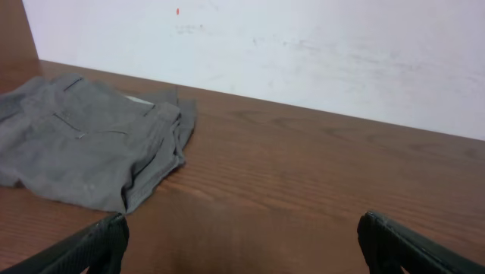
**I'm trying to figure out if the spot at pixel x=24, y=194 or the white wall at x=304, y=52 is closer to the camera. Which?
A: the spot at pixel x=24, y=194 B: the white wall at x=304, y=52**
A

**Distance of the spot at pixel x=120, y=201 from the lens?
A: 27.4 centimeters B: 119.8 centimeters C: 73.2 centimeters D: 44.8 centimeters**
A

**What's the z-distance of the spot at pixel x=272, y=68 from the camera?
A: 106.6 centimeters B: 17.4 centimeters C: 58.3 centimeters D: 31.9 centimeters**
C

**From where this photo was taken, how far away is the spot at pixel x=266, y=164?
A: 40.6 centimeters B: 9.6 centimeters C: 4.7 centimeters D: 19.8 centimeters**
A

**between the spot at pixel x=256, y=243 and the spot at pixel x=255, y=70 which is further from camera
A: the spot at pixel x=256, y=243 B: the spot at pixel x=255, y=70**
B

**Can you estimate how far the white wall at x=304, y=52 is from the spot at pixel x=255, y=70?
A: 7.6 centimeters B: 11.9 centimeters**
B

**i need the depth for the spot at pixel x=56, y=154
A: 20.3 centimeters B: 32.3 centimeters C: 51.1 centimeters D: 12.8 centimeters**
B

